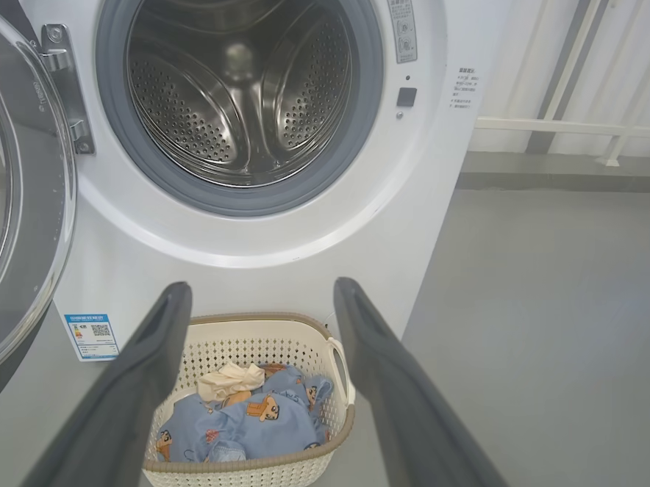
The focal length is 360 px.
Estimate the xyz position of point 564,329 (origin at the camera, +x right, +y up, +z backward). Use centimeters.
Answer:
(48.6, -17.6, -82.9)

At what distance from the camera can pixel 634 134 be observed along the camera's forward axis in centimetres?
153.5

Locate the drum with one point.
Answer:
[243, 81]

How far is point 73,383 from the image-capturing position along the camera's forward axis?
1.813ft

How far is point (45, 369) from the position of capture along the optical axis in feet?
1.84

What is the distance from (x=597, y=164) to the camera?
1597 millimetres

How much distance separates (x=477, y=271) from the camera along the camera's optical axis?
38.35 inches

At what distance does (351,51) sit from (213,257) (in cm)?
32.1

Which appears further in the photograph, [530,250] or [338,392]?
[530,250]

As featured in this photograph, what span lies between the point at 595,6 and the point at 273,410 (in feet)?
5.22

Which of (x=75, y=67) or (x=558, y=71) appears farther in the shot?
(x=558, y=71)

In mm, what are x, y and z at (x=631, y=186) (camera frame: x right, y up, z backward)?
(1160, 221, -1531)

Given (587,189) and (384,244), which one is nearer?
(384,244)

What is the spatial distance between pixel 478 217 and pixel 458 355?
24.94 inches

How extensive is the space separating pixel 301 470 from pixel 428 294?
53.5 centimetres

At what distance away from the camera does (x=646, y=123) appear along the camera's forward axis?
59.70 inches

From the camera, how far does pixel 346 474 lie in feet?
1.69

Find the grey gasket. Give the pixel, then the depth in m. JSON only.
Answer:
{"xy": [130, 128], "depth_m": 0.394}

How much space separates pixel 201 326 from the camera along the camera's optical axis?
0.54 metres
